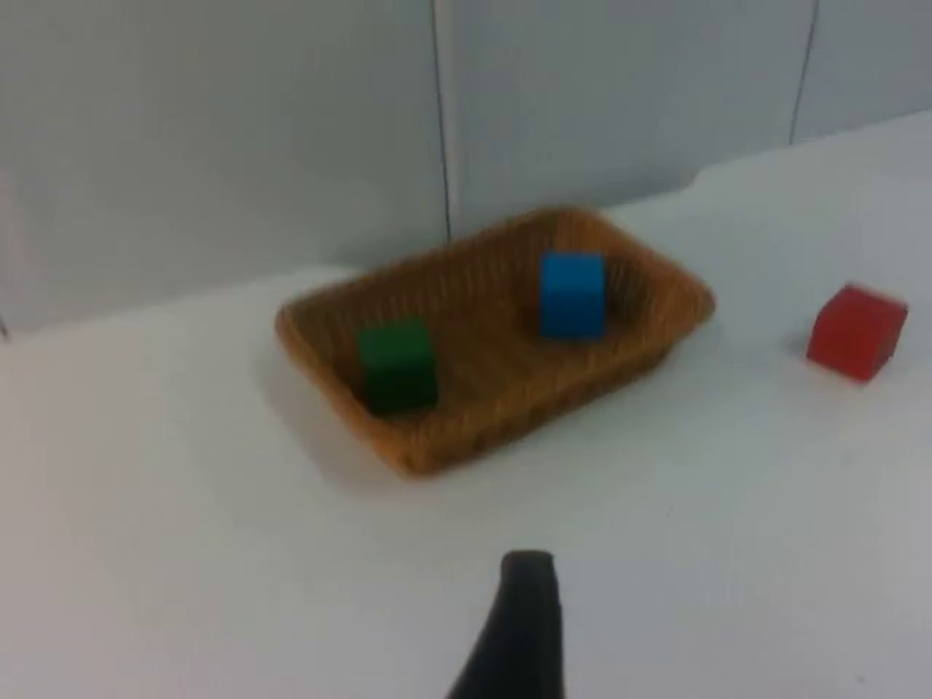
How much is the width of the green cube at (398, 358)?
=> 4.9 cm.
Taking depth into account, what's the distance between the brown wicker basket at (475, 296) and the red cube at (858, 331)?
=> 29.4 cm.
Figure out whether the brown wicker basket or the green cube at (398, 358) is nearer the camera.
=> The green cube.
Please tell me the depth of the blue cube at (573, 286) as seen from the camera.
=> 67.6 cm.
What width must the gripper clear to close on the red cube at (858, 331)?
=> 6.1 cm.
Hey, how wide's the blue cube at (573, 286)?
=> 4.8 cm.
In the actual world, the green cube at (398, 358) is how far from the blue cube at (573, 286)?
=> 15.2 cm.
